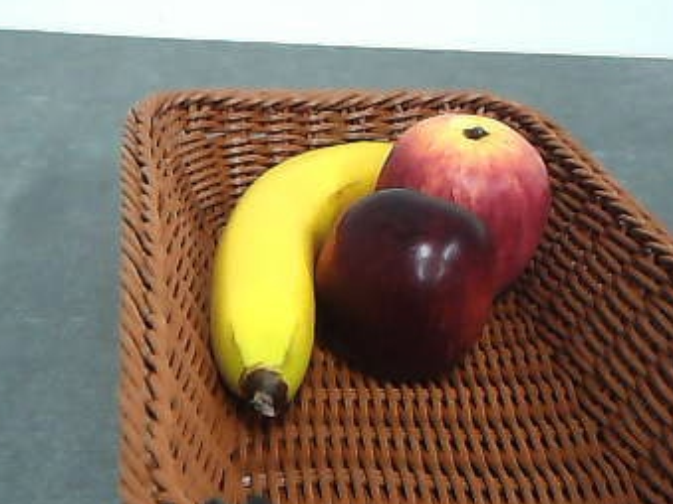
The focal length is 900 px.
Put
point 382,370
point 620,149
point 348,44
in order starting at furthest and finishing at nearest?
point 348,44 → point 620,149 → point 382,370

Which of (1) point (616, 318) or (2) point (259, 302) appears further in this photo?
(1) point (616, 318)

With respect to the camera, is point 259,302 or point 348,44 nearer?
point 259,302

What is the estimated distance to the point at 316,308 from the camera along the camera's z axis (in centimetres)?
32.7

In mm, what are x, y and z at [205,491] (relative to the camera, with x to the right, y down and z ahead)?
(-36, 66, 243)

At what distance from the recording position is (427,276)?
0.302 m

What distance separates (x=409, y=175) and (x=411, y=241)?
56 mm

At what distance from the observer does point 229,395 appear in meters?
0.298

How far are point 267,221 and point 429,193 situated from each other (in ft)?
0.204

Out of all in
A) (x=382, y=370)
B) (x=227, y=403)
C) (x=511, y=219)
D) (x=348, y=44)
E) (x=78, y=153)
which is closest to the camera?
(x=227, y=403)

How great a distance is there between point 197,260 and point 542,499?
0.504 ft

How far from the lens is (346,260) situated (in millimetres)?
314

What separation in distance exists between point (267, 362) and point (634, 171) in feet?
1.144

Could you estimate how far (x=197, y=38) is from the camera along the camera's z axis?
27.73 inches

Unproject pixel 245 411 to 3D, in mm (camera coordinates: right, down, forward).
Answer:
(-31, 54, 300)

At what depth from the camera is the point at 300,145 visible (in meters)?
0.434

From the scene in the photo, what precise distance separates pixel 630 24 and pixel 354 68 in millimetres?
230

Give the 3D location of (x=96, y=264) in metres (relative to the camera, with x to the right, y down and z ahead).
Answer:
(-0.108, 0.006, 0.398)

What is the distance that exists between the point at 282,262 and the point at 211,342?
0.038 metres

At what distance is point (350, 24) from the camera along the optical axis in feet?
2.348

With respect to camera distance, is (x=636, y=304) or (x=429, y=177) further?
(x=429, y=177)

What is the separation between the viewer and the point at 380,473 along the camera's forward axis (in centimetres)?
28.5

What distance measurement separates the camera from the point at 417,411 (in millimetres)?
315
